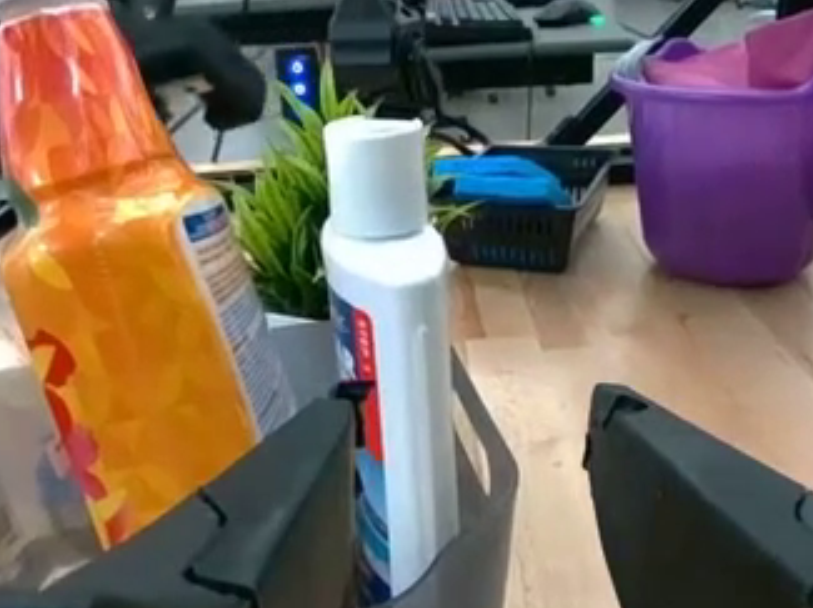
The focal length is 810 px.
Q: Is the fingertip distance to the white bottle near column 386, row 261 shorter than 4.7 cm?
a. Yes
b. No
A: b. No
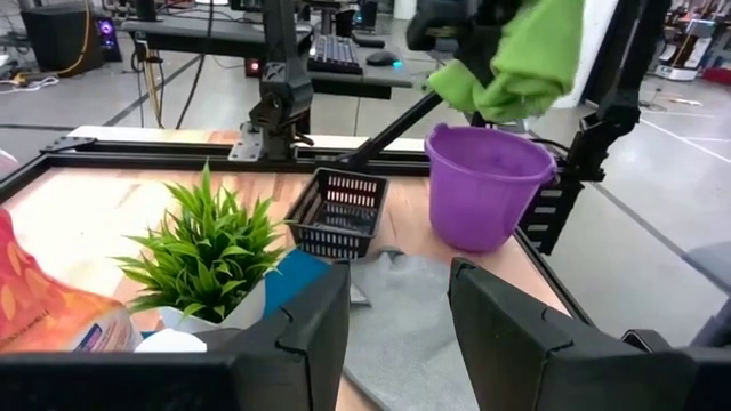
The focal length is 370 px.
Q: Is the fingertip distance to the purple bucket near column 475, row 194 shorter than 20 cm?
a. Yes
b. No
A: b. No
